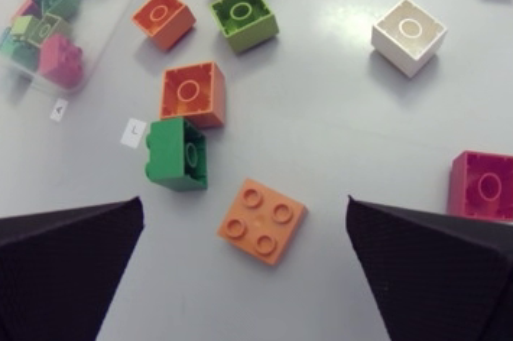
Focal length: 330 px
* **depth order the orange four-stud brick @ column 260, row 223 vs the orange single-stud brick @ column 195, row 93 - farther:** The orange single-stud brick
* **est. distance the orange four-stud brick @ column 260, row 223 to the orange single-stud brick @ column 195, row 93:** 8cm
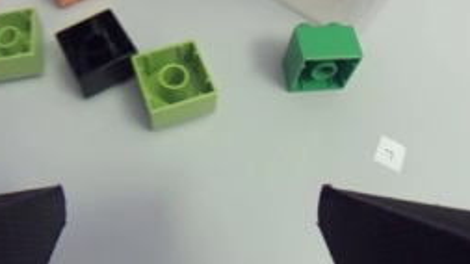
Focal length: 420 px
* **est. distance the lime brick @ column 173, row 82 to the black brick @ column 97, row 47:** 4cm
